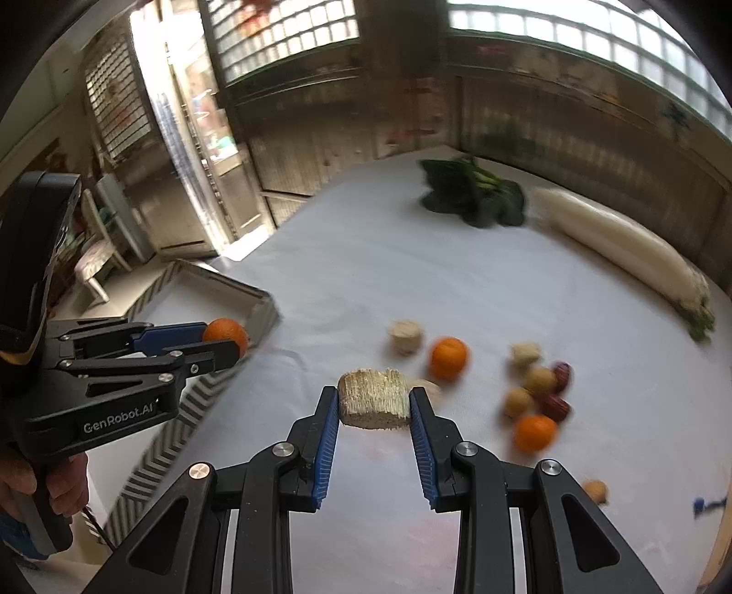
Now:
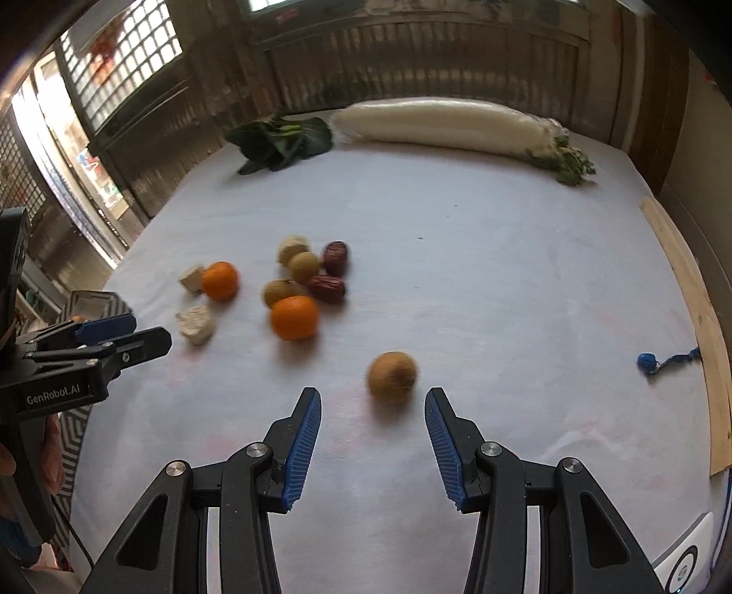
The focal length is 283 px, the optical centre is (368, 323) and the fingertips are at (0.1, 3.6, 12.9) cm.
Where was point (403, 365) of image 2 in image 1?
[603, 494]
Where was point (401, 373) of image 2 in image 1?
[600, 499]
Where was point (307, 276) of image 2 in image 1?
[543, 393]
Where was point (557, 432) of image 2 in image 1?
[645, 542]
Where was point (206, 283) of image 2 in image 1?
[439, 359]
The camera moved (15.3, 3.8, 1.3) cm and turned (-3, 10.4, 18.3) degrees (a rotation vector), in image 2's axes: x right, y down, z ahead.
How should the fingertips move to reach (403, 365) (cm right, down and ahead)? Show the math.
In image 1: (603, 494)
Lens distortion: too large to triangulate
Estimated depth: about 13.9 cm
Right of the camera = (x - centre x) * depth / focal length = (403 - 368) * 13.9 / 283 = 1.7 cm
Down from the camera = (y - centre y) * depth / focal length = (365 - 323) * 13.9 / 283 = 2.1 cm
Offset = (right, down, depth) - fingertips = (1.7, 2.1, 13.9) - (0.1, 3.6, 12.9) = (1.6, -1.5, 1.0) cm
Would the fingertips close on that exact spot? maybe
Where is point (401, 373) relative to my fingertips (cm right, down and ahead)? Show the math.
In image 1: (600, 499)
Lens distortion: too large to triangulate
Estimated depth: about 13.7 cm
Right of the camera = (x - centre x) * depth / focal length = (401 - 368) * 13.7 / 283 = 1.6 cm
Down from the camera = (y - centre y) * depth / focal length = (373 - 323) * 13.7 / 283 = 2.4 cm
Offset = (right, down, depth) - fingertips = (1.6, 2.4, 13.7) - (0.1, 3.6, 12.9) = (1.5, -1.2, 0.8) cm
Would the fingertips close on that exact spot? maybe
